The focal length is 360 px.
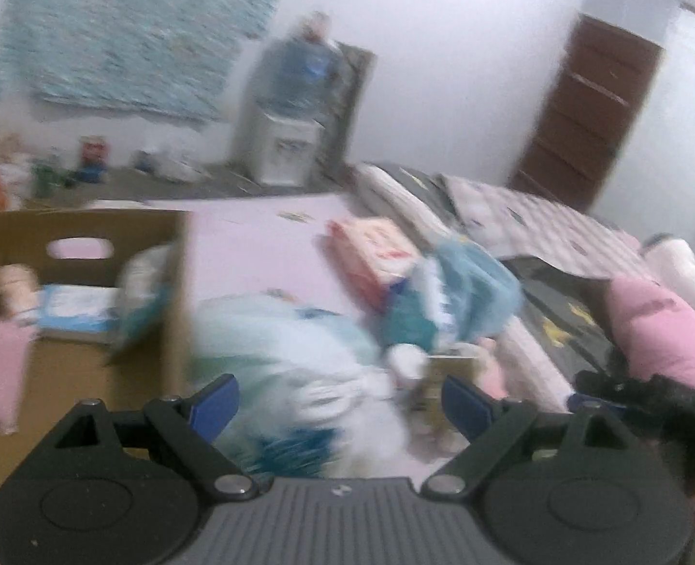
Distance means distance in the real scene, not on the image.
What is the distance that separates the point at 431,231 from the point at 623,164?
2.40 meters

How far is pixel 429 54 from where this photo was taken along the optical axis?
69.76 inches

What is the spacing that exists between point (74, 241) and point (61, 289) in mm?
63

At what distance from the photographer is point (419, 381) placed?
13.96 inches

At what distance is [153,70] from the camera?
4.112 feet

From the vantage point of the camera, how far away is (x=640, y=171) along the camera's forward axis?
1.79 metres

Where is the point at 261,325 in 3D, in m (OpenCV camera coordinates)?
(-0.066, 0.033, 0.271)

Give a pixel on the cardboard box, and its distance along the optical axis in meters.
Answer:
(90, 216), 0.324 meters

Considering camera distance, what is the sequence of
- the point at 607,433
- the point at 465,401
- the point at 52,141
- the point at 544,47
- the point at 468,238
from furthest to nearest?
the point at 544,47, the point at 52,141, the point at 468,238, the point at 465,401, the point at 607,433

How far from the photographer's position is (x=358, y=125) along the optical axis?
193.0 centimetres

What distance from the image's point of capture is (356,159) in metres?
2.07

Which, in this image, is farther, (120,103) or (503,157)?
(503,157)

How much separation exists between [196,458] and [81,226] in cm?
38.7

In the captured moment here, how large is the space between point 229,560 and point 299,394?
0.21m

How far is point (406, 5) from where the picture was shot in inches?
59.60

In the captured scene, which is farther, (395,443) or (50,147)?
(50,147)

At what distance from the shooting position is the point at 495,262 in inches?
20.13

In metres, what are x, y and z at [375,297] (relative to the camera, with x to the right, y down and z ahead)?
(0.039, 0.020, 0.500)
